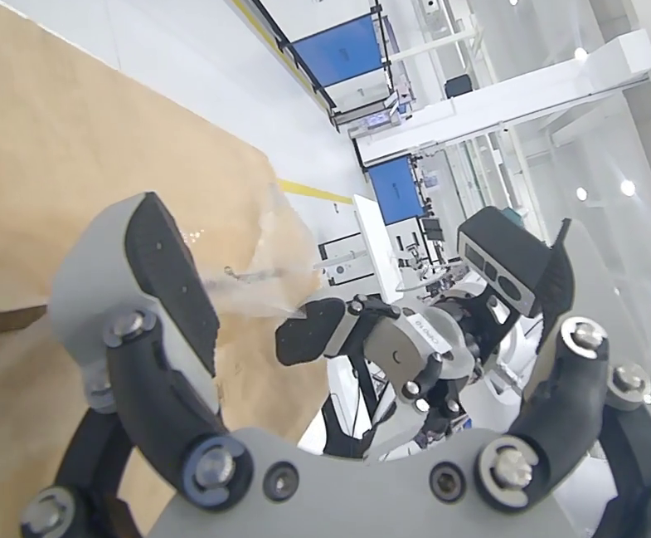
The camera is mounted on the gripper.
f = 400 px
Report the depth value at the spot at pixel (141, 163). (Unit: cm) Round it. Digits only. Answer: 19
Report the depth value at the spot at pixel (527, 59). (Unit: cm) Round it. Digits only. Answer: 552
Report the depth value at the spot at pixel (65, 109). (Unit: cm) Round it. Digits only. Answer: 15
